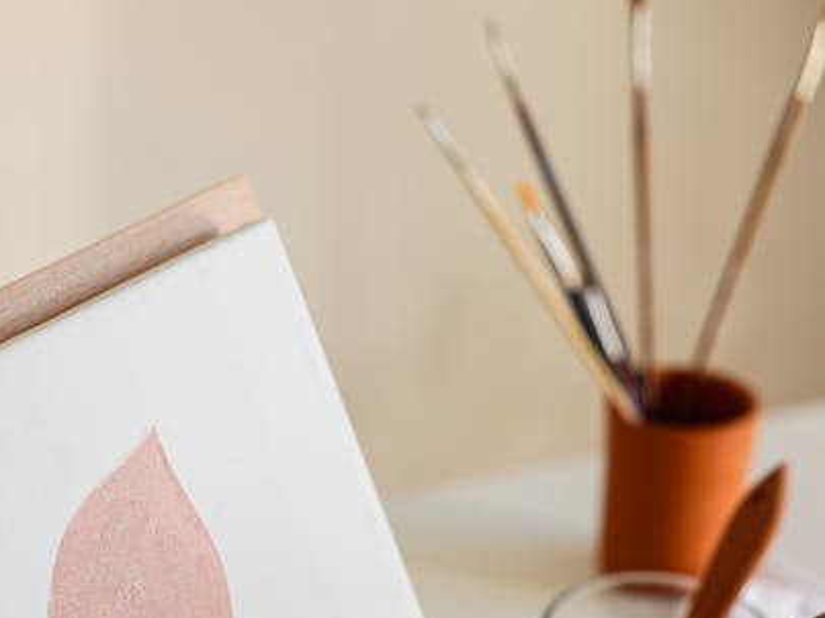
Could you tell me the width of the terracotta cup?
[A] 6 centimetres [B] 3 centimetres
[A]
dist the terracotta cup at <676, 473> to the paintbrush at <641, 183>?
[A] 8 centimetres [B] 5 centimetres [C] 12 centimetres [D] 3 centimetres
[C]
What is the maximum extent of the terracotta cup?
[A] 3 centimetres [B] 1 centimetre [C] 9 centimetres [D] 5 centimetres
[C]
